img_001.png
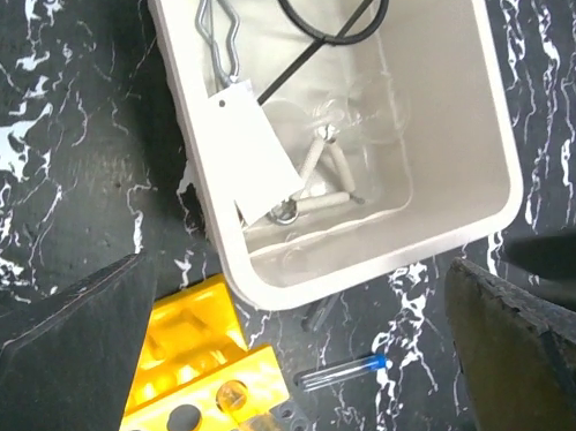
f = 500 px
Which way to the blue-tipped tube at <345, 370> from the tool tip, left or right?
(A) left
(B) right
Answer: B
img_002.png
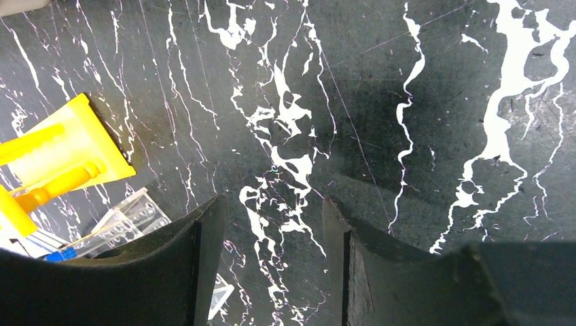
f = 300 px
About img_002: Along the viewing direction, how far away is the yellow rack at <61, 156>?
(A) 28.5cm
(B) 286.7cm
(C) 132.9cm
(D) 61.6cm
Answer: A
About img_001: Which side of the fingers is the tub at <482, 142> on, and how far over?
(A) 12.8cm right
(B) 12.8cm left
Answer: A
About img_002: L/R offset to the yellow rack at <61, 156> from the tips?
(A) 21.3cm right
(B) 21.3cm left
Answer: B
